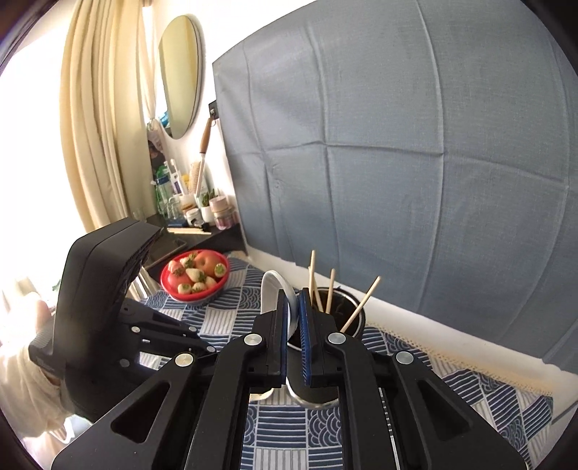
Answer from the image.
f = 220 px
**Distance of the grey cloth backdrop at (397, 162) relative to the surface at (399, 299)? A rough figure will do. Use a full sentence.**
The vector from the surface at (399, 299) to the grey cloth backdrop at (397, 162) has a length of 26 cm.

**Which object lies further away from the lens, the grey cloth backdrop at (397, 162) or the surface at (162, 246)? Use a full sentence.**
When the grey cloth backdrop at (397, 162) and the surface at (162, 246) are compared by camera distance, the farther is the surface at (162, 246).

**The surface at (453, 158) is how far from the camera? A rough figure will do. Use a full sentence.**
In this image, the depth of the surface at (453, 158) is roughly 23 cm.

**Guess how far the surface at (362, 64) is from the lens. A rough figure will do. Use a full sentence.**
The z-distance from the camera to the surface at (362, 64) is 25 cm.

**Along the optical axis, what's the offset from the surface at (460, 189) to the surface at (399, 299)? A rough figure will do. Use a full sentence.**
The depth gap between the surface at (460, 189) and the farther surface at (399, 299) is 16 cm.

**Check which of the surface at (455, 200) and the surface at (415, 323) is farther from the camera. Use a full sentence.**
From the camera's viewpoint, the farther of the surface at (455, 200) and the surface at (415, 323) is the surface at (415, 323).

